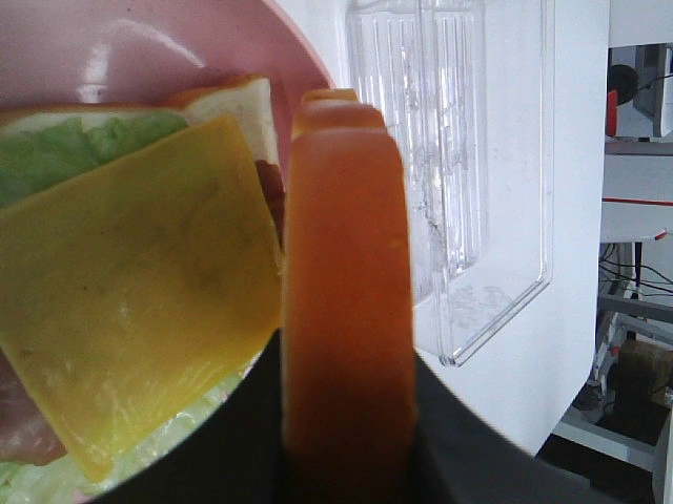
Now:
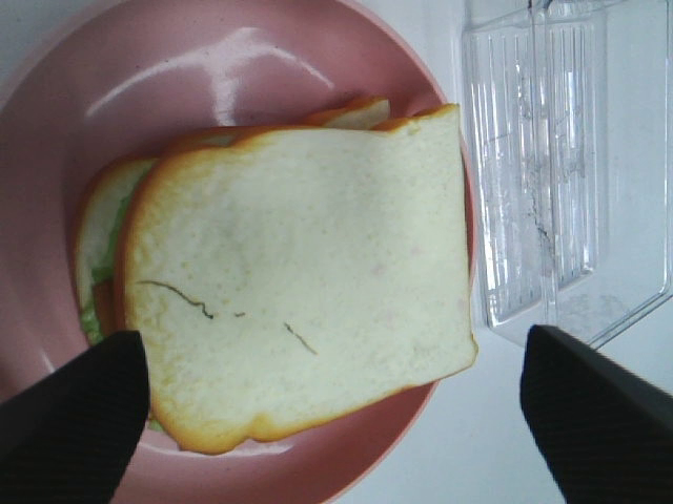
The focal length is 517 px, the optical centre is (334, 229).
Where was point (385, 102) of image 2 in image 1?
[264, 81]
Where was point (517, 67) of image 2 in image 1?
[403, 54]
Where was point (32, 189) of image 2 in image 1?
out of view
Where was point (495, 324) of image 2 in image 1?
hidden
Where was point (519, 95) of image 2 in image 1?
[406, 83]
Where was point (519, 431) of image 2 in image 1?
hidden
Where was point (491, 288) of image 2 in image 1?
hidden
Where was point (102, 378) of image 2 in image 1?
on the gripper
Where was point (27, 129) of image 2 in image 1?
out of view
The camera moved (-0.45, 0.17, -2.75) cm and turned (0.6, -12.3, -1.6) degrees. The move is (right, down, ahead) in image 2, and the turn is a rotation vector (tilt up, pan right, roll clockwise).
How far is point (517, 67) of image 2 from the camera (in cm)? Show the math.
In image 1: (403, 54)
Lens distortion: small
Corrected for the turn = (403, 54) rotated by (-0.6, 12.3, 1.6) degrees = (526, 54)
Parallax in y = 54 - 67 = -13 px
Pixels from centre = 54 - 229 = -175 px
Depth = (focal length * move down - pixels from centre * move ahead) / parallax = (517 * 0.17 - (-175) * (-2.75)) / (-13) = (87.89 - 481.25) / (-13) = -393.36 / (-13) = 30.3 cm
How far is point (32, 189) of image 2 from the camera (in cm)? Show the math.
In image 1: out of view, so can't triangulate
Estimated depth ≈ 16.3 cm
